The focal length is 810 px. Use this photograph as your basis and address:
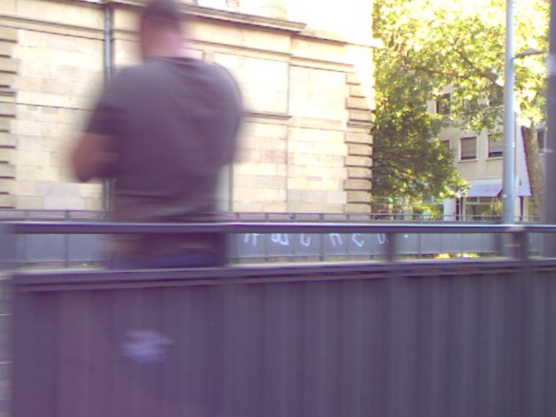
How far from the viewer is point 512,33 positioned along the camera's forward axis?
2320 centimetres

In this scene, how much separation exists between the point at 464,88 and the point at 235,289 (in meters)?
34.1

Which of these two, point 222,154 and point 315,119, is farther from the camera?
point 315,119

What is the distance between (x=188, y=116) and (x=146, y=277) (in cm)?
47

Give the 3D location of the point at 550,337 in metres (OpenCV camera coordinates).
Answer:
(1.10, 0.51, 3.55)

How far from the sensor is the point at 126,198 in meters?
2.35

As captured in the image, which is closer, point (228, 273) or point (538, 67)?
point (228, 273)

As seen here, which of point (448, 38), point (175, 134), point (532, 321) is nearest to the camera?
point (175, 134)

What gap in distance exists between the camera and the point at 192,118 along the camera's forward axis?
2376mm

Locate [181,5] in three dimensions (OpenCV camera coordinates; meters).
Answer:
(-0.30, -0.60, 2.48)

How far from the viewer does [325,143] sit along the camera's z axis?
24984mm

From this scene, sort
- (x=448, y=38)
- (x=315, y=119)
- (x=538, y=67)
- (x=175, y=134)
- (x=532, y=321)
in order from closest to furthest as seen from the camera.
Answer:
(x=175, y=134) < (x=532, y=321) < (x=538, y=67) < (x=315, y=119) < (x=448, y=38)

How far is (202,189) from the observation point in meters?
2.44

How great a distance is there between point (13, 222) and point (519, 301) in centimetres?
212

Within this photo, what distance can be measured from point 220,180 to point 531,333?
5.36 feet

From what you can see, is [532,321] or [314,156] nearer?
[532,321]

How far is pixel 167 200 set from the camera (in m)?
2.39

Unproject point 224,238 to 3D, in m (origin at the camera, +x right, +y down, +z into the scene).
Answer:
(-0.17, 0.09, 2.44)

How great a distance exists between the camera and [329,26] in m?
24.8

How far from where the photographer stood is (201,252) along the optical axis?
8.08 feet

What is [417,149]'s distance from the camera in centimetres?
3905

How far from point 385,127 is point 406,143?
1.45 metres

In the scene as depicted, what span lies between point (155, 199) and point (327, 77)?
2298 centimetres
